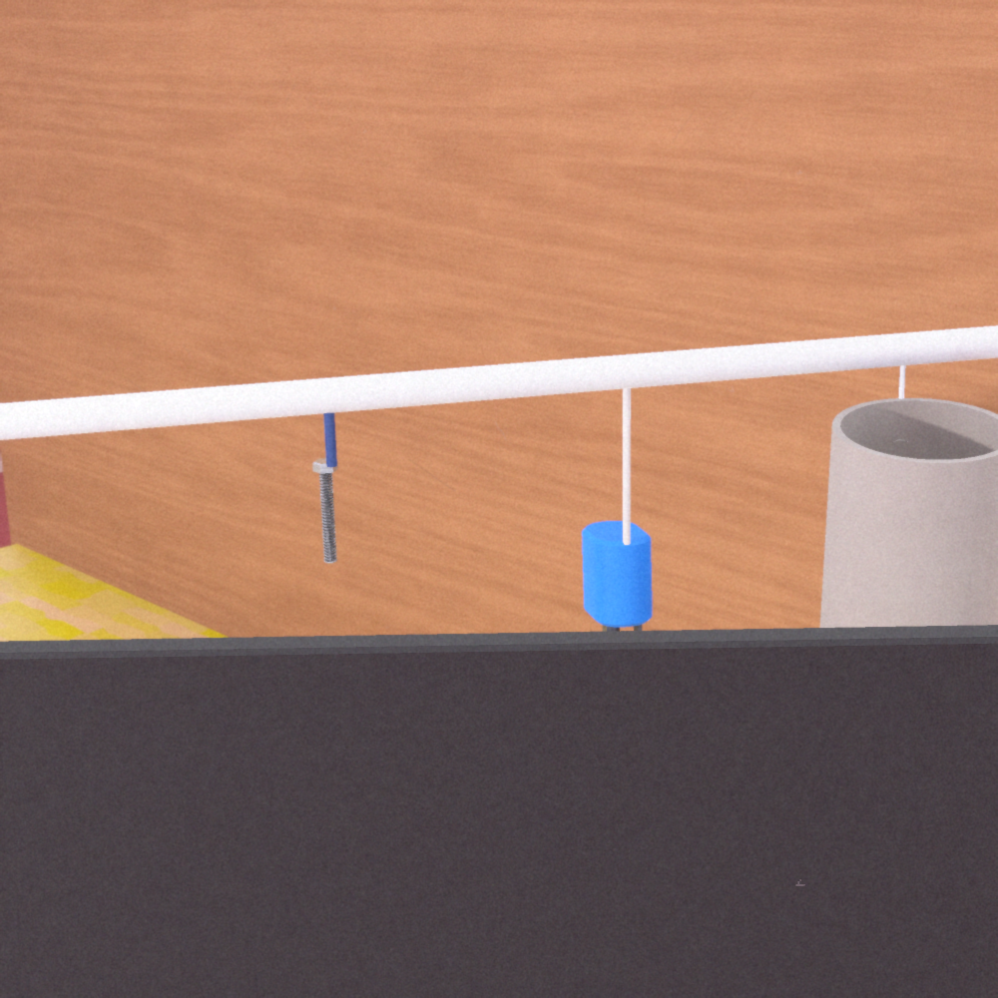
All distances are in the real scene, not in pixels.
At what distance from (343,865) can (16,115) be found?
4.224ft

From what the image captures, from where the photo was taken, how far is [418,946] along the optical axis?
36.2 centimetres

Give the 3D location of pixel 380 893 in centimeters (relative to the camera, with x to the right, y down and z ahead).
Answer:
(-2.4, 8.1, 35.8)

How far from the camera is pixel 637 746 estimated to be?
347 mm

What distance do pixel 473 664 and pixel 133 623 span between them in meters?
1.196

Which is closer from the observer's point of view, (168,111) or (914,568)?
(914,568)

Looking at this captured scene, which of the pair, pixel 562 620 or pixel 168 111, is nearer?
pixel 562 620

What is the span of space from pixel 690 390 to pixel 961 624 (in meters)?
0.412

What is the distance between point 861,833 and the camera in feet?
1.157

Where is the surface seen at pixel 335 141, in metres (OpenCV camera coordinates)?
(-0.113, -0.248, 1.212)

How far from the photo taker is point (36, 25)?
4.784ft

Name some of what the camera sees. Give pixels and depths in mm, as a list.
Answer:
- plug (617, 575): 662 mm
- bolt (327, 508): 631 mm

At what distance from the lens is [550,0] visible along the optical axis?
1.039 meters

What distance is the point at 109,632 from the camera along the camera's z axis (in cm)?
147.7

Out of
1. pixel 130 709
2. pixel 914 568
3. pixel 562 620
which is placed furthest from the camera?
pixel 562 620

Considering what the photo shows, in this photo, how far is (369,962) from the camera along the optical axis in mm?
363

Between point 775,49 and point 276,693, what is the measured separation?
2.219 ft

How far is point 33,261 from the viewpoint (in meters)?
1.552
